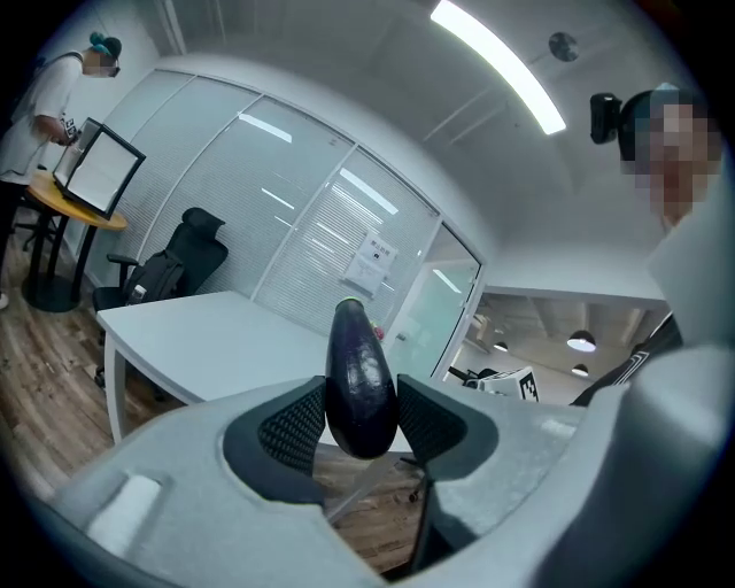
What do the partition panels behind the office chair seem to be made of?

They seem to be made of glass set in light-coloured frames.

How much greater is the camera distance to the point at [238, 346] than to the eggplant at [360, 380]?

46 centimetres

Tell me the distance from the viewpoint to the point at [411, 310].

174 centimetres

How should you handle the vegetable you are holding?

Grip it gently but firmly so its smooth skin doesn't slip or bruise.

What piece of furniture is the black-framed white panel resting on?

A round wooden-topped table

